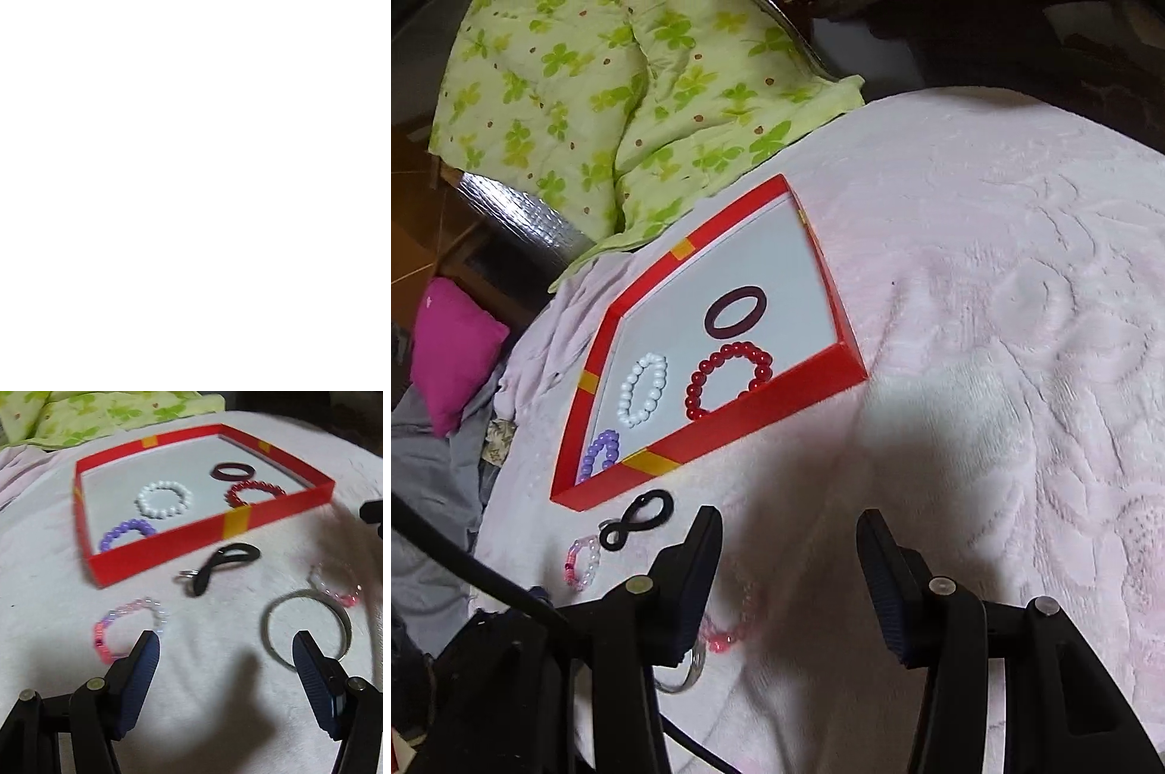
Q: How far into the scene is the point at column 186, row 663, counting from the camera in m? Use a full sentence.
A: Relative to the camera, the point at column 186, row 663 sits at a depth of 0.152 meters.
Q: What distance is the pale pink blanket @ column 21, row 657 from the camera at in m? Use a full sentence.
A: The distance from the camera to the pale pink blanket @ column 21, row 657 is 0.162 meters.
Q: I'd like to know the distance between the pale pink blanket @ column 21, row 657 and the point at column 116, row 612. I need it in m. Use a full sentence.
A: The distance from the pale pink blanket @ column 21, row 657 to the point at column 116, row 612 is 0.094 meters.
